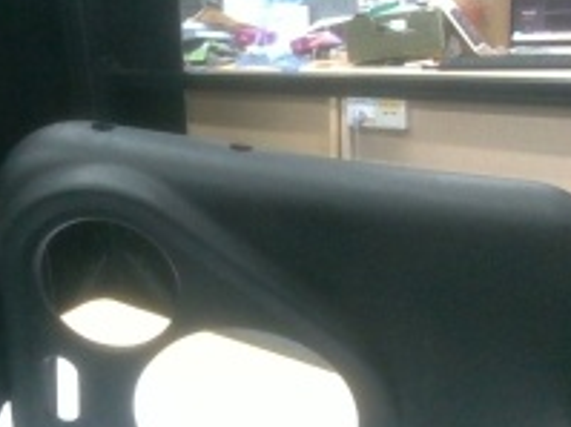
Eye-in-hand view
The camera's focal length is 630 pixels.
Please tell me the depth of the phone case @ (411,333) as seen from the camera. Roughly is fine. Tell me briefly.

Roughly 3 in.

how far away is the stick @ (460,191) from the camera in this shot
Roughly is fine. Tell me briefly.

I don't see the stick anywhere in the frame.

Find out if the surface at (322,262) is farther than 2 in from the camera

yep

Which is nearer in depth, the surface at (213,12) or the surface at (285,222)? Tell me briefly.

The closer one is the surface at (285,222).

